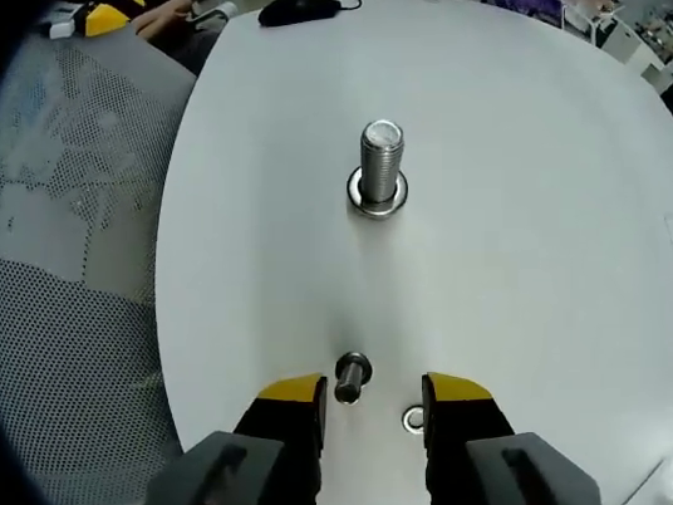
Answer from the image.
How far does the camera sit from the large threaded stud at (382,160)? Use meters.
0.114 meters

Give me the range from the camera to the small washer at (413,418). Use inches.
5.3 inches

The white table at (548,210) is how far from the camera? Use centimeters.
15.7 centimeters

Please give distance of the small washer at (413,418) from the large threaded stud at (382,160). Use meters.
0.147 meters

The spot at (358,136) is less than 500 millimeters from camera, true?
yep

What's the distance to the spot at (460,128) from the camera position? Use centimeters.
18.2 centimeters

